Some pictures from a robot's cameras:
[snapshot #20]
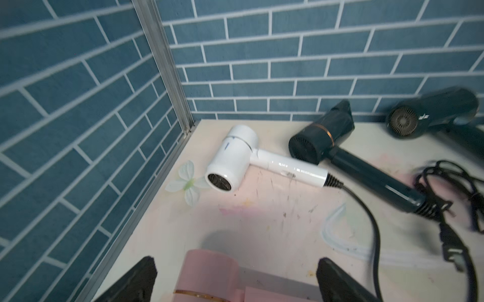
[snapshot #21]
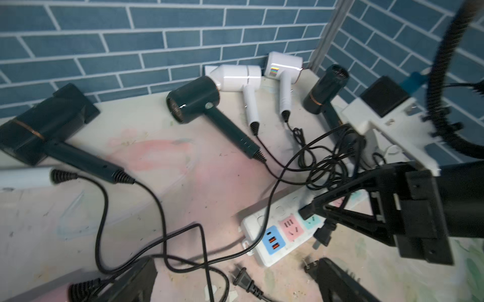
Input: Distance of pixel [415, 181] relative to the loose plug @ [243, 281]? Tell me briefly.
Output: 238 millimetres or so.
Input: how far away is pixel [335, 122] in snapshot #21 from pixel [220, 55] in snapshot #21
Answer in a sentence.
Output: I get 364 millimetres.
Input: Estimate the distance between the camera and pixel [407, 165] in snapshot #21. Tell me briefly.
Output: 141 millimetres.
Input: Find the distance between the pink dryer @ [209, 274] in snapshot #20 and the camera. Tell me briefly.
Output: Approximately 175 millimetres.
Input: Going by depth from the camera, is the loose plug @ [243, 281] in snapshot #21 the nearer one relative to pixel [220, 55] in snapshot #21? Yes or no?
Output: yes
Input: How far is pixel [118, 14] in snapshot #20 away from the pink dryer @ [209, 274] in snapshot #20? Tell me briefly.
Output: Around 432 millimetres, point to point.
